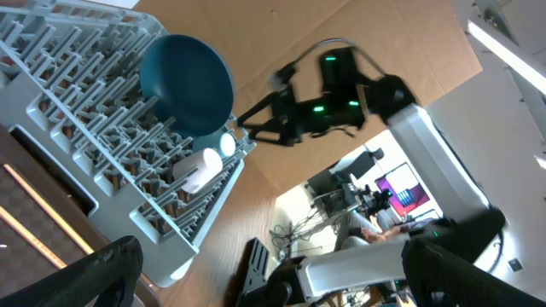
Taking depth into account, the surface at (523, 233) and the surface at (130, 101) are 4.54 m apart.
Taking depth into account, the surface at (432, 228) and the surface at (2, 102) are 0.63 m apart.
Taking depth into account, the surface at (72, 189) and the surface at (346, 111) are 0.43 m apart.
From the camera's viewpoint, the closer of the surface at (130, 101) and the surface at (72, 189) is the surface at (72, 189).
